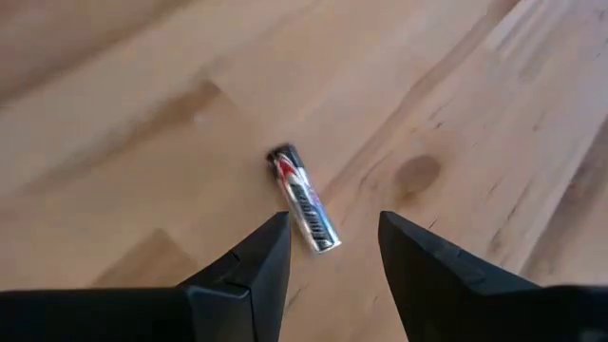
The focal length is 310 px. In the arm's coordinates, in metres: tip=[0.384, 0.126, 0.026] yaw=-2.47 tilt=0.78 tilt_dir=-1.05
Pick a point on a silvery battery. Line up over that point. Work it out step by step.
Silvery battery: at (304, 199)
Where the gripper would land: (326, 236)
Offset right in the picture ≈ -0.010 m
Offset up in the picture ≈ 0.015 m
Picture right, in the arm's axes = (cos(yaw), sin(yaw)) = (cos(-2.47), sin(-2.47)) = (-0.783, -0.622)
Picture up, in the arm's axes = (-sin(yaw), cos(yaw)) = (0.622, -0.783)
Move = offset right · picture right + offset up · picture up = -0.010 · (-0.783, -0.622) + 0.015 · (0.622, -0.783) = (0.017, -0.006) m
Target = tip + move = (0.384, 0.126) + (0.017, -0.006) = (0.401, 0.120) m
Distance to move = √(0.017² + (-0.006)²) = 0.018 m
Already lined up (within 0.02 m)? 0.018 < 0.02, so yes
